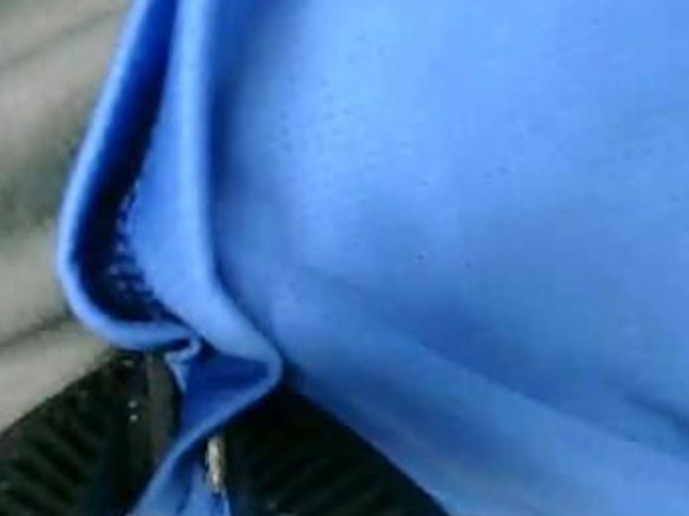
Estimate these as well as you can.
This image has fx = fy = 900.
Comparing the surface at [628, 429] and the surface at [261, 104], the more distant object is the surface at [628, 429].
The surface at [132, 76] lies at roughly 12.1 centimeters from the camera.
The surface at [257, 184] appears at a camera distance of 13.4 centimeters.
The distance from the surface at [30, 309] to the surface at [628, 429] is 10.0 centimeters.
